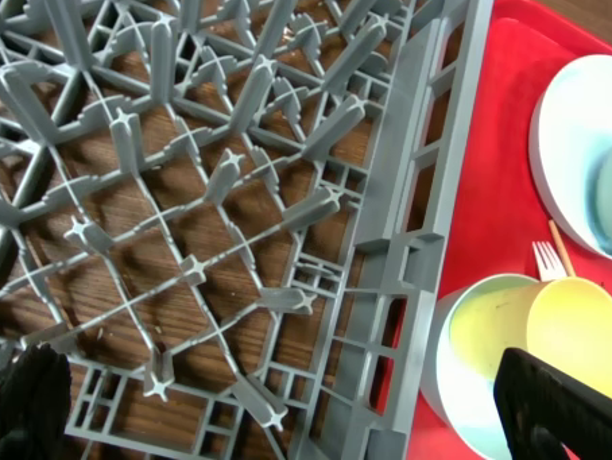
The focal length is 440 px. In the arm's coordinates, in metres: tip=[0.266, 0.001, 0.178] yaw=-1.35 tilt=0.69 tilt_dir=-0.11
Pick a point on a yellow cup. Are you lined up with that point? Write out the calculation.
Yellow cup: pixel (558, 319)
Where the gripper would land, going straight down: (202, 325)
Error right in the image ≈ 0.191 m
Error up in the image ≈ 0.005 m
Image right, in the arm's axes = (cos(yaw), sin(yaw)) = (cos(-1.35), sin(-1.35)) = (0.219, -0.976)
Image up, in the arm's axes = (-sin(yaw), cos(yaw)) = (0.976, 0.219)
Move = error right * image right + error up * image up = 0.191 * (0.219, -0.976) + 0.005 * (0.976, 0.219) = (0.047, -0.185) m
New position = tip + move = (0.266, 0.001) + (0.047, -0.185) = (0.313, -0.184) m
Distance to move = sqrt(0.047^2 + (-0.185)^2) = 0.191 m
Lined up (within 0.02 m)? 0.191 >= 0.02, so no
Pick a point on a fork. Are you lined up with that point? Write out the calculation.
Fork: pixel (546, 251)
Where the gripper would land, going straight down: (202, 325)
Error right in the image ≈ 0.273 m
Error up in the image ≈ 0.056 m
Image right, in the arm's axes = (cos(yaw), sin(yaw)) = (cos(-1.35), sin(-1.35)) = (0.219, -0.976)
Image up, in the arm's axes = (-sin(yaw), cos(yaw)) = (0.976, 0.219)
Move = error right * image right + error up * image up = 0.273 * (0.219, -0.976) + 0.056 * (0.976, 0.219) = (0.114, -0.254) m
New position = tip + move = (0.266, 0.001) + (0.114, -0.254) = (0.380, -0.253) m
Distance to move = sqrt(0.114^2 + (-0.254)^2) = 0.278 m
Lined up (within 0.02 m)? 0.278 >= 0.02, so no
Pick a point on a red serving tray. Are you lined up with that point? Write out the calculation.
Red serving tray: pixel (538, 42)
Where the gripper would land, going straight down: (202, 325)
Error right in the image ≈ 0.290 m
Error up in the image ≈ 0.245 m
Image right, in the arm's axes = (cos(yaw), sin(yaw)) = (cos(-1.35), sin(-1.35)) = (0.219, -0.976)
Image up, in the arm's axes = (-sin(yaw), cos(yaw)) = (0.976, 0.219)
Move = error right * image right + error up * image up = 0.290 * (0.219, -0.976) + 0.245 * (0.976, 0.219) = (0.303, -0.229) m
New position = tip + move = (0.266, 0.001) + (0.303, -0.229) = (0.569, -0.228) m
Distance to move = sqrt(0.303^2 + (-0.229)^2) = 0.380 m
Lined up (within 0.02 m)? 0.380 >= 0.02, so no
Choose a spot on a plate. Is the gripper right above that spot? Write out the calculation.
Plate: pixel (607, 101)
Where the gripper would land, going straight down: (202, 325)
Error right in the image ≈ 0.352 m
Error up in the image ≈ 0.193 m
Image right, in the arm's axes = (cos(yaw), sin(yaw)) = (cos(-1.35), sin(-1.35)) = (0.219, -0.976)
Image up, in the arm's axes = (-sin(yaw), cos(yaw)) = (0.976, 0.219)
Move = error right * image right + error up * image up = 0.352 * (0.219, -0.976) + 0.193 * (0.976, 0.219) = (0.265, -0.301) m
New position = tip + move = (0.266, 0.001) + (0.265, -0.301) = (0.531, -0.300) m
Distance to move = sqrt(0.265^2 + (-0.301)^2) = 0.401 m
Lined up (within 0.02 m)? 0.401 >= 0.02, so no
